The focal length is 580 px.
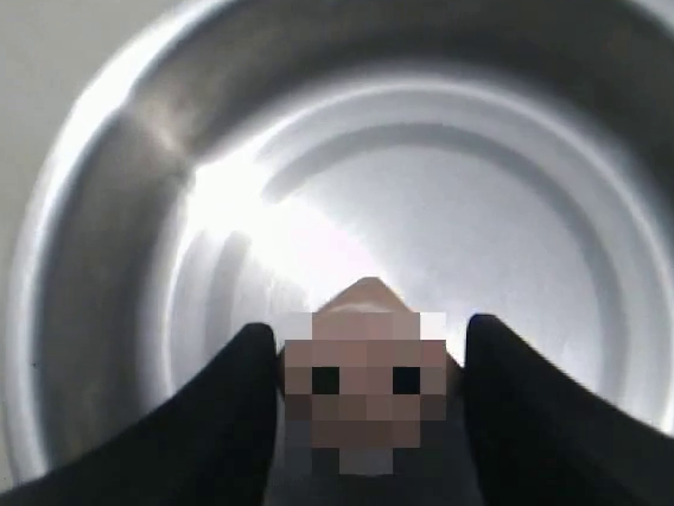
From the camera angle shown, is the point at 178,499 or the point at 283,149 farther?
the point at 283,149

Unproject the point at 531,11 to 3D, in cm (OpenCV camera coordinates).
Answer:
(4.6, -5.8, 13.8)

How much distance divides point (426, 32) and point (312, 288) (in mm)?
75

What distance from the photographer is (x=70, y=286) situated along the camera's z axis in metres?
0.141

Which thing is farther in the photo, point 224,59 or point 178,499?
point 224,59

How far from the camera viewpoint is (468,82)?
160mm

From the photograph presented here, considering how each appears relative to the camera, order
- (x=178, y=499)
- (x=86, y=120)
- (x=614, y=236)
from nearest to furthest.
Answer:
(x=178, y=499), (x=86, y=120), (x=614, y=236)

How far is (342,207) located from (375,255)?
0.017 meters

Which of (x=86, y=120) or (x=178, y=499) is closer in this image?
(x=178, y=499)

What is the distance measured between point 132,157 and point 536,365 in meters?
0.105

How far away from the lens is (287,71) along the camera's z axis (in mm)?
155

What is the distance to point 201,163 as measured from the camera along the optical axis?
16.1 cm

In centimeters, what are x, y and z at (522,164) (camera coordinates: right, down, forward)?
(5.1, -2.4, 16.0)

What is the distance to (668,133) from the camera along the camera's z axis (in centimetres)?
13.6

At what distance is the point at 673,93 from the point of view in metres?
0.128

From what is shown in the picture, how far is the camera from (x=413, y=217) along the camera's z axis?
0.162 m

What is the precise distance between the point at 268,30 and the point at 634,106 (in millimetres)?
90

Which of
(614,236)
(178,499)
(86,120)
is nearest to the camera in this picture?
(178,499)

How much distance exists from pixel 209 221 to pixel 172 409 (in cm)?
8.7

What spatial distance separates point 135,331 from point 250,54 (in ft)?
0.258

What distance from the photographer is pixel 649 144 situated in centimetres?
14.2

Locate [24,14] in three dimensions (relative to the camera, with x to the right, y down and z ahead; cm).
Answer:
(-10.2, -7.8, 19.1)

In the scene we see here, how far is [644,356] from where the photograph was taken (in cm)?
14.8
